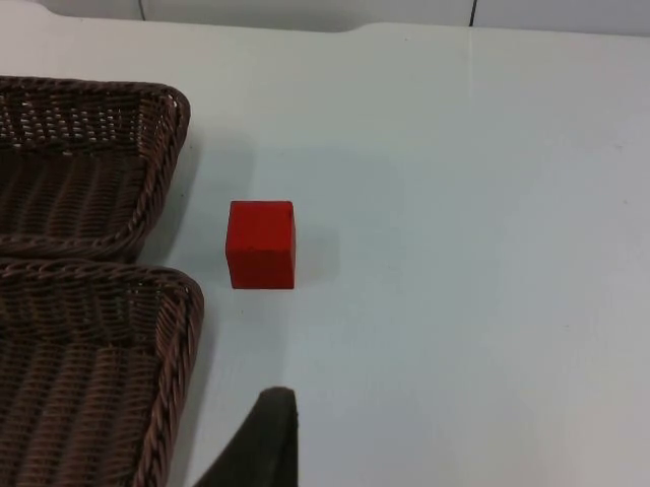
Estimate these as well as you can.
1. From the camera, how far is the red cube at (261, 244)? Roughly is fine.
Roughly 0.45 m.
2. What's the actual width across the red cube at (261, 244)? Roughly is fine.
Roughly 0.05 m.
